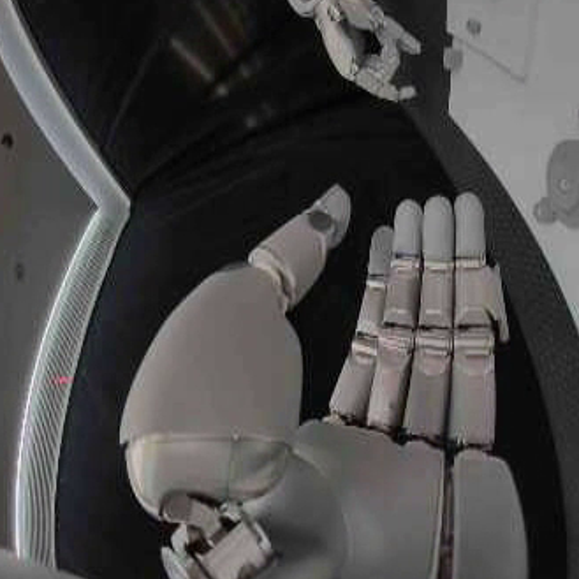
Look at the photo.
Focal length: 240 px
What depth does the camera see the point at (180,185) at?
60.6 inches.
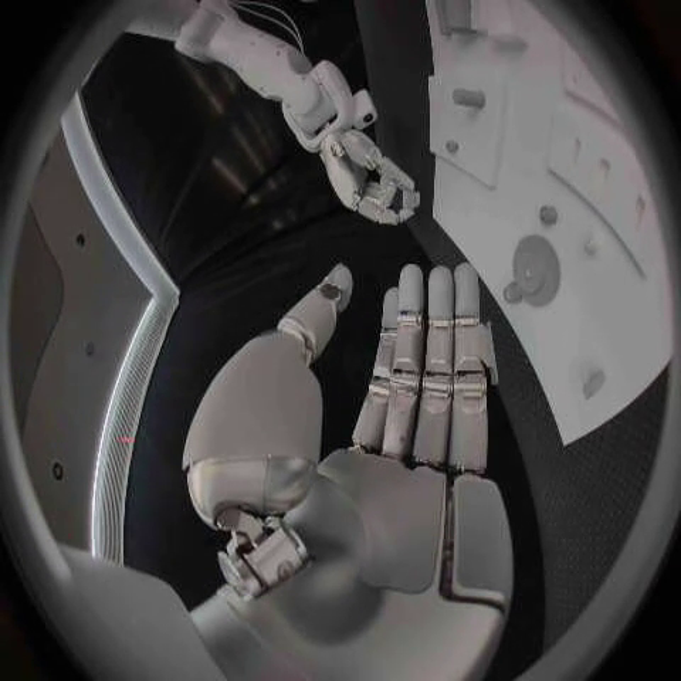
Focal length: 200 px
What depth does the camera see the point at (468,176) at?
8.4 inches.
